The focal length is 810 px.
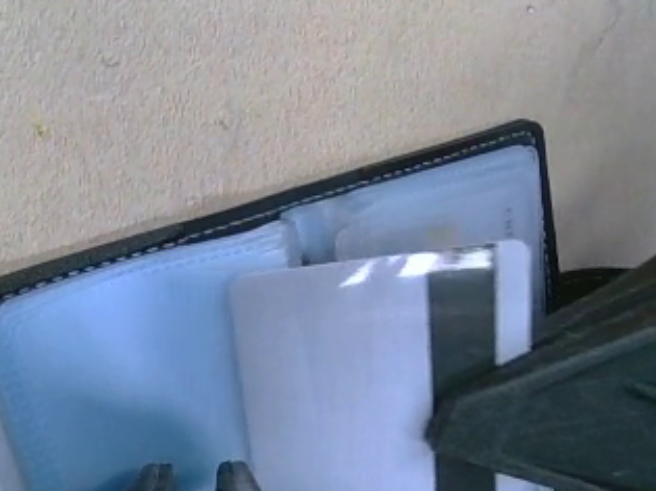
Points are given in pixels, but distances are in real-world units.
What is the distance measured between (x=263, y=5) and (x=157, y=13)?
22 millimetres

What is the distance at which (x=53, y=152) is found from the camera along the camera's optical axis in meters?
0.13

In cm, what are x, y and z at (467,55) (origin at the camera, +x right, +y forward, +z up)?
(3.1, 19.3, 4.2)

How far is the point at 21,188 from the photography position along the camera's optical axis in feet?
0.43

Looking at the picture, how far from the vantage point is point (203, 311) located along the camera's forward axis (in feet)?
0.47

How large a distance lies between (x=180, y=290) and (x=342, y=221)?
0.04 m

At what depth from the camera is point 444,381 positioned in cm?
15.7

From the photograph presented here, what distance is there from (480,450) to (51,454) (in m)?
0.08

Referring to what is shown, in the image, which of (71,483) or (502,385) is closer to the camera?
(71,483)

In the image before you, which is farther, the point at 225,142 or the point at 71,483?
the point at 225,142

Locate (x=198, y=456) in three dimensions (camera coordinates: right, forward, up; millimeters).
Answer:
(-24, 147, -39)

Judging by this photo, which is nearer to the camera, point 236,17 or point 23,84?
point 23,84

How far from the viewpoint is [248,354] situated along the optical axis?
0.15m

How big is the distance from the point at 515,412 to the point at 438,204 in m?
0.05

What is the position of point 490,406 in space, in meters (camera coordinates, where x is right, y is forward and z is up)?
(0.030, 0.152, -0.030)

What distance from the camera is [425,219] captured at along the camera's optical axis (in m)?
0.18

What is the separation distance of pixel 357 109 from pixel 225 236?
1.72 inches

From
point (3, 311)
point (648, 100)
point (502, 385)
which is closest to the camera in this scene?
point (3, 311)

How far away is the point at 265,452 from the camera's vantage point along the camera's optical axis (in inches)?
6.07

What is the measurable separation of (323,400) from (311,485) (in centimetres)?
1.8

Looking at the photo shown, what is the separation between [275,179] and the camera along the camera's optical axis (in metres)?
0.16

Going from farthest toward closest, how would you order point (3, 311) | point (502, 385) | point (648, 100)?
1. point (648, 100)
2. point (502, 385)
3. point (3, 311)

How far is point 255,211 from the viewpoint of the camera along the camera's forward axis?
15.5cm
